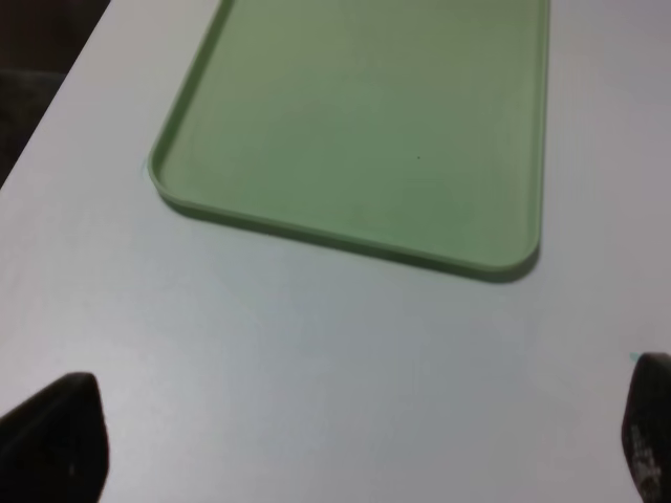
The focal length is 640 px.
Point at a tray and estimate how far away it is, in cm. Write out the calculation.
Pixel: (368, 115)
Opposite edges: (165, 126), (543, 141)
Apparent size = √((543 - 165)² + (141 - 126)²) = 378 px
Physical size ≈ 26.4 cm
Depth = focal length × physical size / apparent size = 640 × 26.4 / 378 = 44.7 cm
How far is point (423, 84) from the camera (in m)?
0.480
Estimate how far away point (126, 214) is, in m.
0.411
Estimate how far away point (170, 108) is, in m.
0.446
